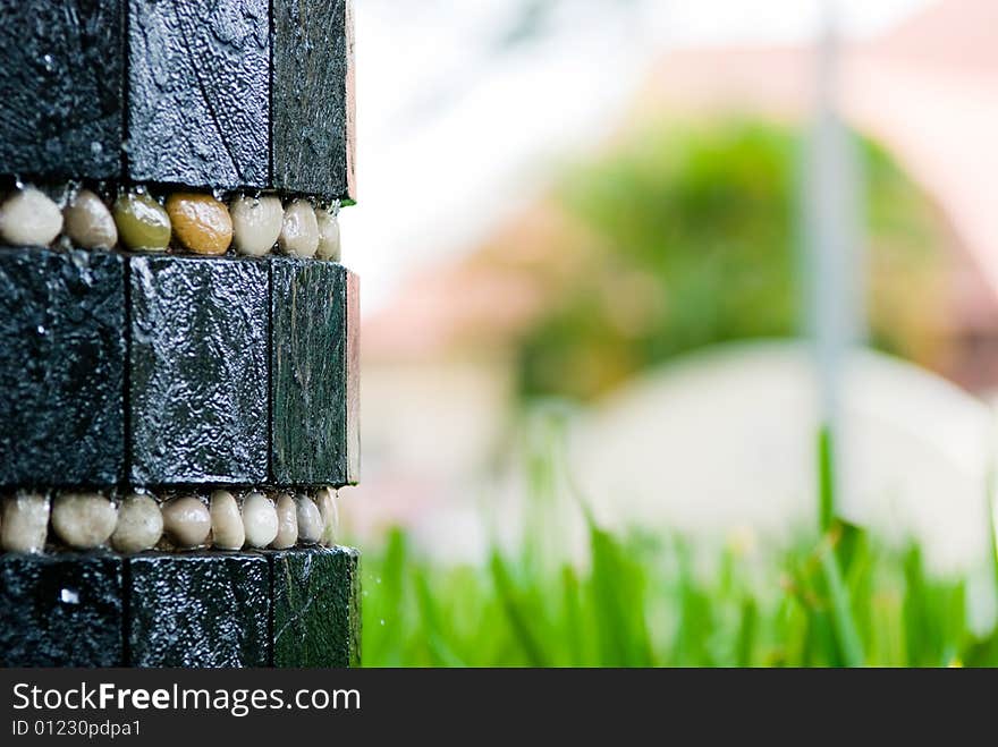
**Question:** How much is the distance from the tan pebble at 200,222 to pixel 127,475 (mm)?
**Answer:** 94 millimetres

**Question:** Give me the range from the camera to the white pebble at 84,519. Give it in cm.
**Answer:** 77.1 centimetres

